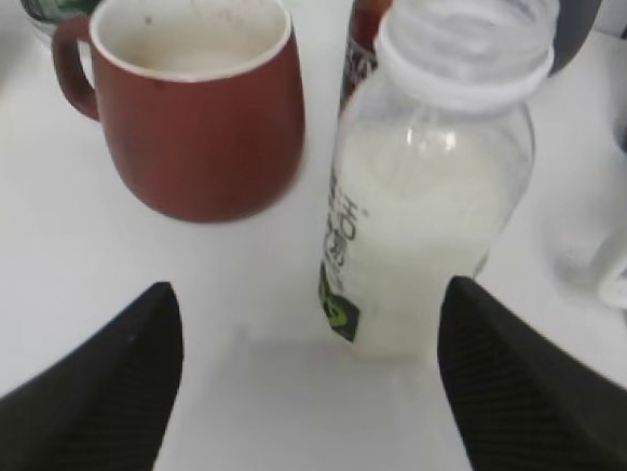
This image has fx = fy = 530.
1. For the log: distance between point x=40, y=240 and point x=572, y=227?
A. 73.2 centimeters B. 42.1 centimeters C. 127.2 centimeters D. 24.2 centimeters
D.
2. Measure the straight-line distance from point x=370, y=113 to point x=255, y=183.
A. 9.9 centimeters B. 19.6 centimeters C. 5.0 centimeters
A.
3. In this picture, how far from the camera is point x=255, y=183?
A. 13.4 centimeters B. 22.3 centimeters C. 37.3 centimeters
B.
4. What depth does the camera see point x=460, y=102 at?
A. 11.4 centimeters B. 7.3 centimeters
A.
5. Quick one: depth of point x=40, y=240?
A. 23.2 centimeters B. 2.4 centimeters C. 5.2 centimeters D. 10.9 centimeters
A.
6. Can you tell how far point x=370, y=113 is from the camera?
A. 2.9 centimeters B. 6.2 centimeters C. 13.3 centimeters D. 1.4 centimeters
C.
